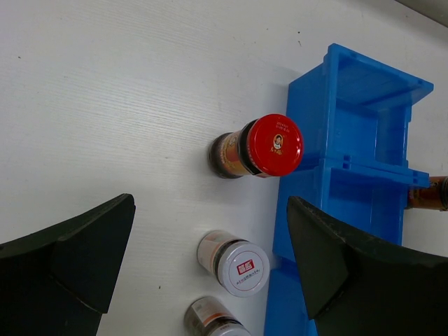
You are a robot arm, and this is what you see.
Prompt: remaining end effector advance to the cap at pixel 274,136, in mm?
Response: Approximately 126 millimeters.

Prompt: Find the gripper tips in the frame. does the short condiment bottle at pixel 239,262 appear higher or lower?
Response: The short condiment bottle at pixel 239,262 is lower in the frame.

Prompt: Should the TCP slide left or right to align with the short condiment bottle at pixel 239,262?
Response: The short condiment bottle at pixel 239,262? right.

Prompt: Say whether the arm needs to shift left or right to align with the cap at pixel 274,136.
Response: Right!

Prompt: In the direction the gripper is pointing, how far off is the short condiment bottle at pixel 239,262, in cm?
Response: Roughly 3.3 centimeters ahead of the tips.

